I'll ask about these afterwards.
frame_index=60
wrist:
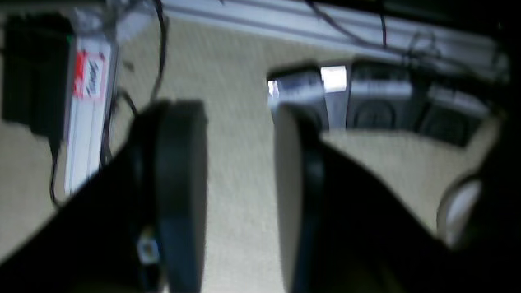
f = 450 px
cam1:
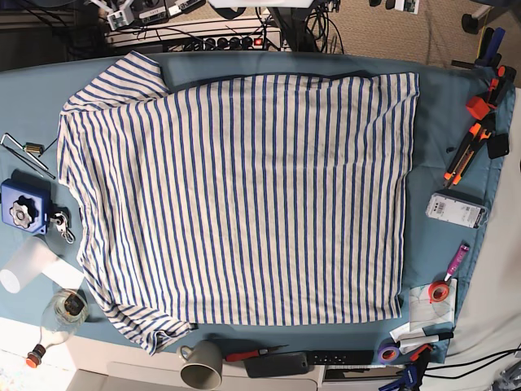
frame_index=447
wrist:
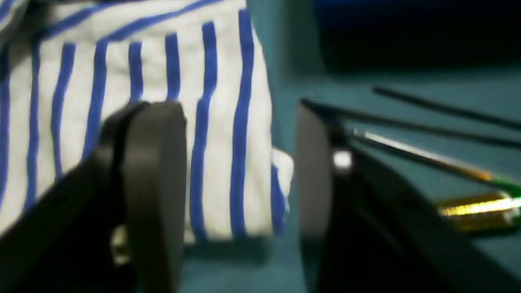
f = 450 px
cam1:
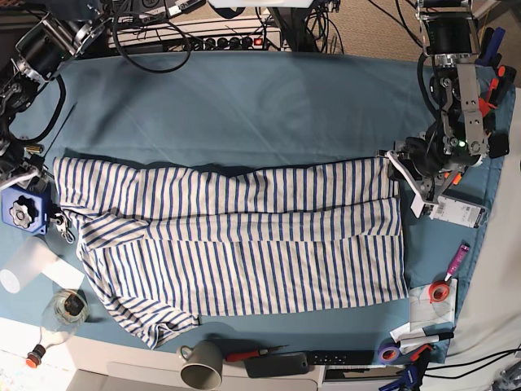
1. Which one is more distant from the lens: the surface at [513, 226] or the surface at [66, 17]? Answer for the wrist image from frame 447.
the surface at [66, 17]
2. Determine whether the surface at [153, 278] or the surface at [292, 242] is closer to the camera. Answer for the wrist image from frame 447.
the surface at [153, 278]
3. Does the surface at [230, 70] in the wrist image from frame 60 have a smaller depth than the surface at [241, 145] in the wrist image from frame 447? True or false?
false
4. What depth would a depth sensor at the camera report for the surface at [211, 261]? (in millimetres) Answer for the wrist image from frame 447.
about 204 millimetres
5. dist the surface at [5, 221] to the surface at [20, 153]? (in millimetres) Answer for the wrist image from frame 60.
about 162 millimetres
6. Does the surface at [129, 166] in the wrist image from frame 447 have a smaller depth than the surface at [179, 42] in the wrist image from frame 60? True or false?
true
